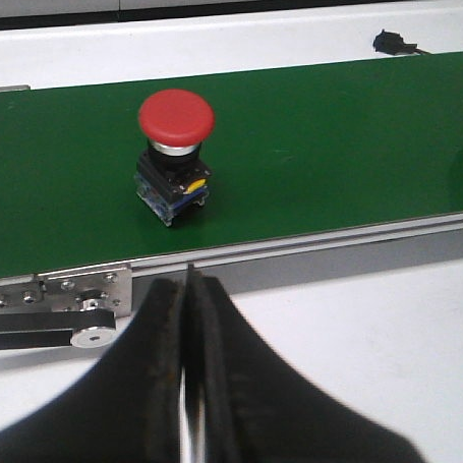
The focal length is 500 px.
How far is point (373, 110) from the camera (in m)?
0.37
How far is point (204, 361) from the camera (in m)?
0.09
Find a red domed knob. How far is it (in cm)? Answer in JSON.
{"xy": [175, 117], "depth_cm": 24.2}
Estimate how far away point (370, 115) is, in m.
0.36
